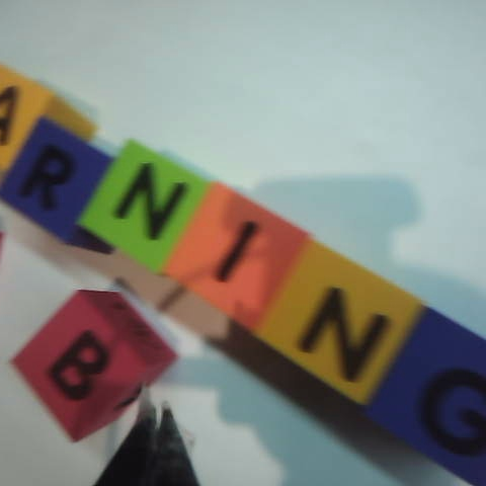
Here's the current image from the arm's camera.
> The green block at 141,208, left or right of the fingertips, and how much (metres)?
left: 0.022
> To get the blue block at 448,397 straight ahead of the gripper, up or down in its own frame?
down
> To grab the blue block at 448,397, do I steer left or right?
right
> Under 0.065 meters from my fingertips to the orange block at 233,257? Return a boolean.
False
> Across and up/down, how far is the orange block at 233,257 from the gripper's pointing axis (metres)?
right: 0.021, then down: 0.032
